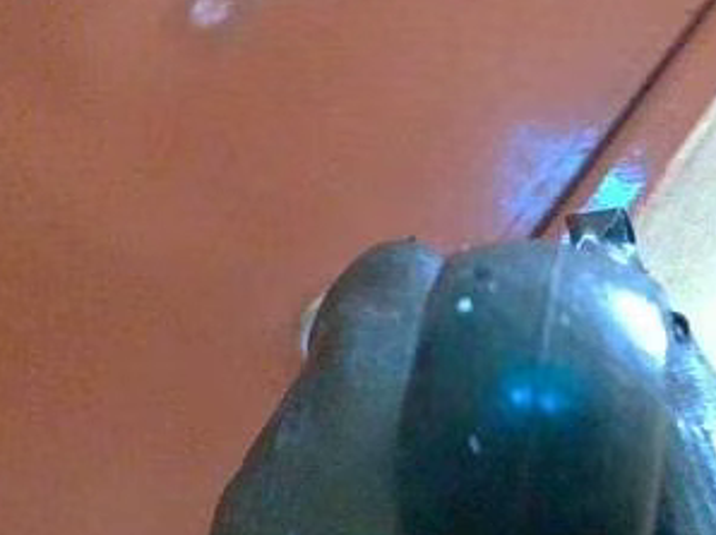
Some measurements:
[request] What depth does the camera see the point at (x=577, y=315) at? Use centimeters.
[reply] 6.1 centimeters.
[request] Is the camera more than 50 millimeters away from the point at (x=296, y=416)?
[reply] Yes.
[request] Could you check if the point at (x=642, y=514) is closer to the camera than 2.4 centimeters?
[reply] No.
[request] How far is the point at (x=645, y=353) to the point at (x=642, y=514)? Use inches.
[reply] 0.4 inches.
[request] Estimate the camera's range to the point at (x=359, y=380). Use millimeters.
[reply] 69 millimeters.
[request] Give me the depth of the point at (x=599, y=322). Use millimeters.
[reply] 61 millimeters.
